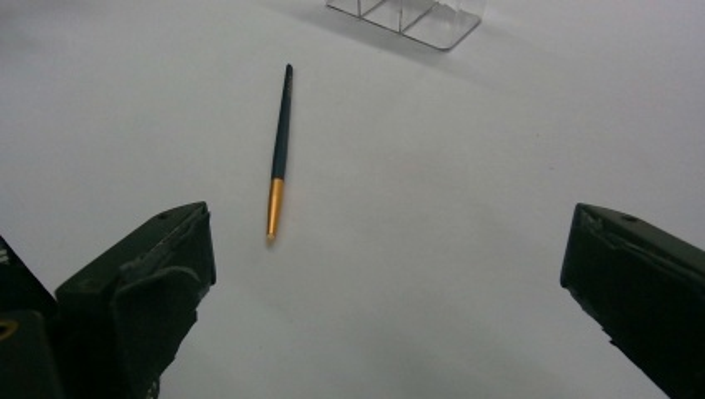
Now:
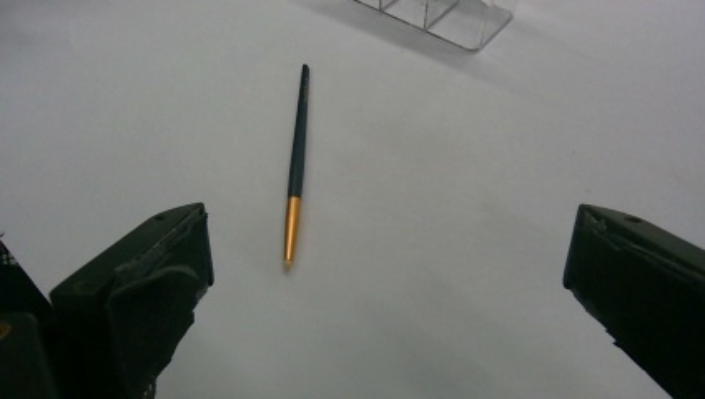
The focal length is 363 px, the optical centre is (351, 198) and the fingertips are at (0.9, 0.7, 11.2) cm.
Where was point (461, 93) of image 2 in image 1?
[434, 87]
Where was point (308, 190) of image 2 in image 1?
[291, 177]
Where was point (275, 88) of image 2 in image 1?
[260, 86]
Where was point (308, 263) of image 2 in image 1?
[293, 255]
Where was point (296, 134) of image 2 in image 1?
[279, 125]
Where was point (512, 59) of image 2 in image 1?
[481, 57]
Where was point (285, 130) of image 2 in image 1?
[269, 123]
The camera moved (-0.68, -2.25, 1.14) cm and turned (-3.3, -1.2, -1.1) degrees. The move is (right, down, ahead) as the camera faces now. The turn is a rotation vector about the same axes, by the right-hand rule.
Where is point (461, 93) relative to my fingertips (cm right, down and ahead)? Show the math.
In image 1: (434, 87)
Lens distortion: small
With the camera's turn undone = (434, 87) rotated by (3.3, 1.2, 1.1) degrees = (446, 65)
Disparity in y = 65 - 93 = -28 px
Pixels from centre = 65 - 198 = -133 px
Depth = (focal length * move down - pixels from centre * move ahead) / disparity = (363 * (-2.25) - (-133) * 1.14) / (-28) = (-816.75 - (-151.62)) / (-28) = -665.13 / (-28) = 23.8 cm
Right of the camera = (x - centre x) * depth / focal length = (461 - 351) * 23.8 / 363 = 7.2 cm
Down from the camera = (y - centre y) * depth / focal length = (93 - 198) * 23.8 / 363 = -6.9 cm
From the fingertips = (right, down, depth) - fingertips = (7.2, -6.9, 23.8) - (0.9, 0.7, 11.2) = (6.3, -7.6, 12.6) cm
Between the fingers? no
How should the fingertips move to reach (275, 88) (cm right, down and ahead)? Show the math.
In image 1: (260, 86)
Lens distortion: small
With the camera's turn undone = (260, 86) rotated by (3.3, 1.2, 1.1) degrees = (269, 62)
Disparity in y = 62 - 88 = -26 px
Pixels from centre = 62 - 198 = -136 px
Depth = (focal length * move down - pixels from centre * move ahead) / disparity = (363 * (-2.25) - (-136) * 1.14) / (-26) = (-816.75 - (-155.04)) / (-26) = -661.71 / (-26) = 25.5 cm
Right of the camera = (x - centre x) * depth / focal length = (275 - 351) * 25.5 / 363 = -5.3 cm
Down from the camera = (y - centre y) * depth / focal length = (88 - 198) * 25.5 / 363 = -7.7 cm
From the fingertips = (right, down, depth) - fingertips = (-5.3, -7.7, 25.5) - (0.9, 0.7, 11.2) = (-6.2, -8.4, 14.3) cm
Between the fingers? no
